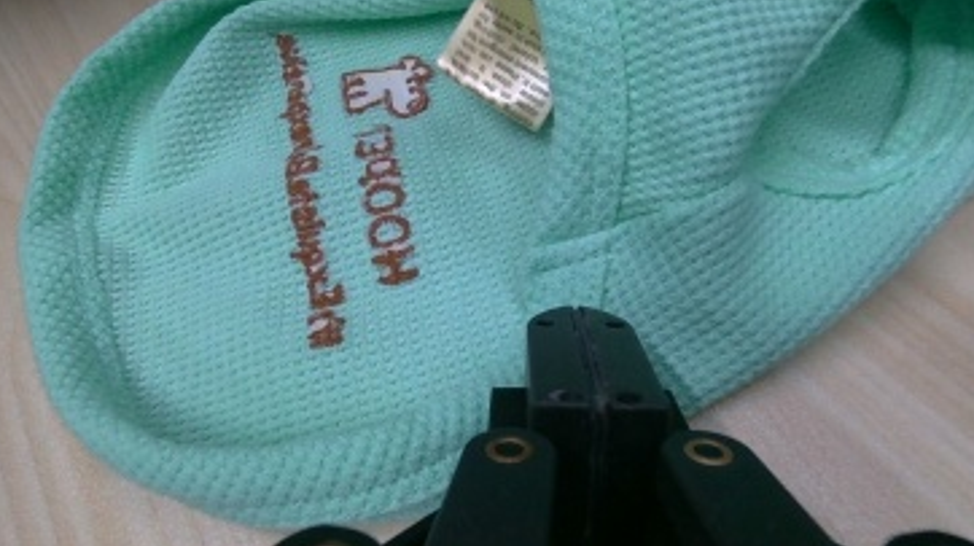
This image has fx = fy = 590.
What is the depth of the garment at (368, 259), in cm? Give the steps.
True span ≈ 17.2 cm
Endpoints: (22, 259), (902, 259)
Apparent span = 902 - 22 = 880 px
Distance from the camera = focal length × true span / apparent span = 590 × 17.2 / 880 = 11.5 cm
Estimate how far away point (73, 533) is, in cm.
11.2
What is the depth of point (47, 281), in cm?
11.4
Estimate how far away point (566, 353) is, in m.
0.08
